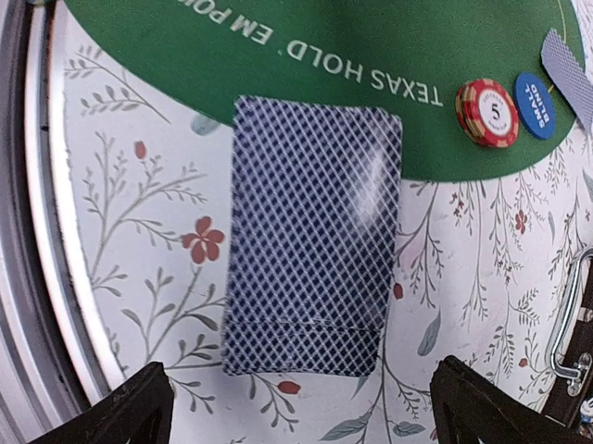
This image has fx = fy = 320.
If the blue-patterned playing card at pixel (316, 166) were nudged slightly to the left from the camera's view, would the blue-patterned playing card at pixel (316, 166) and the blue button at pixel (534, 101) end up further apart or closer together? Further apart.
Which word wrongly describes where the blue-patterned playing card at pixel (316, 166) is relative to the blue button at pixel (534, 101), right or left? Right.
